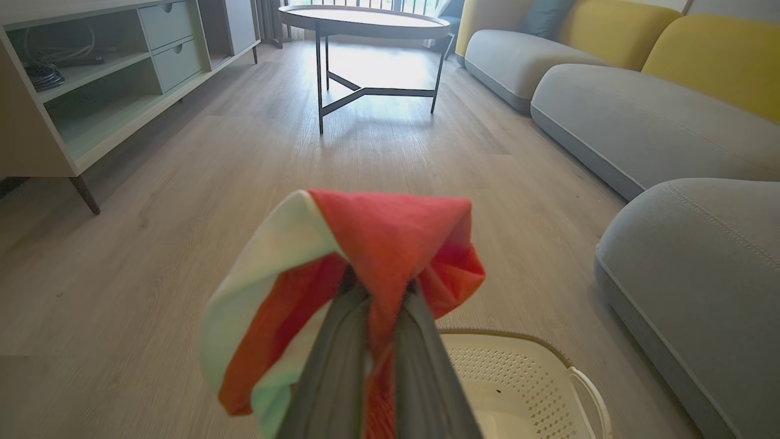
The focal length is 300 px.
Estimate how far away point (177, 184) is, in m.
1.047
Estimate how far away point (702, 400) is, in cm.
47.4
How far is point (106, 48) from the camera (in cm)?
100.8
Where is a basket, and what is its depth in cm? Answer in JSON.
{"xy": [518, 375], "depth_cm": 53.2}
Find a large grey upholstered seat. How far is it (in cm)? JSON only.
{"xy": [689, 246], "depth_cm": 50.9}
